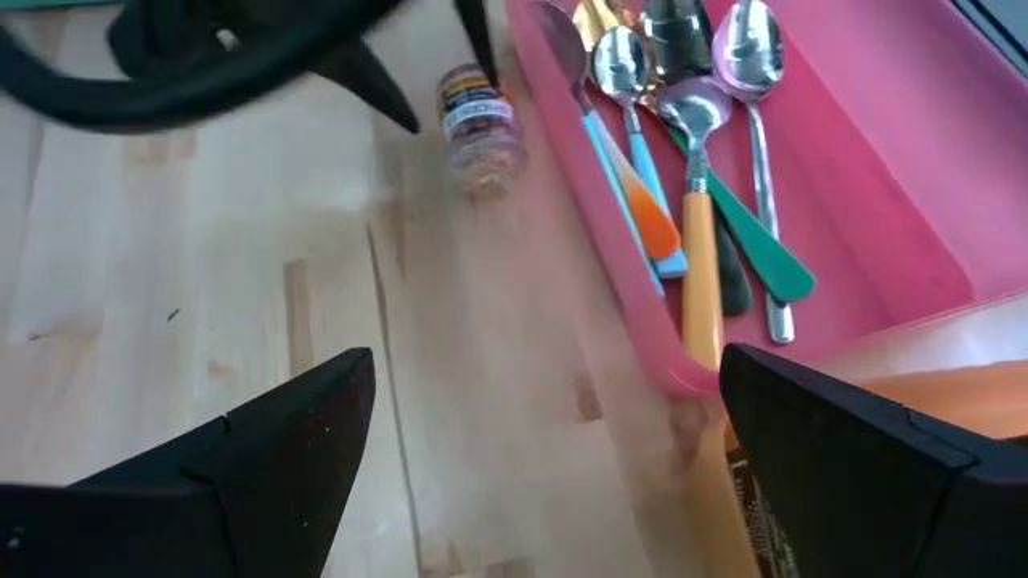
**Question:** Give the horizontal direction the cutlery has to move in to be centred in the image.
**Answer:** Left

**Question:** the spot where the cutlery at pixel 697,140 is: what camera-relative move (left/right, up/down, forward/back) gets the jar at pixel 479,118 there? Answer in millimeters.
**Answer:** Right 112 millimetres, down 3 millimetres and forward 25 millimetres

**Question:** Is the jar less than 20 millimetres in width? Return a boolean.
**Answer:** False

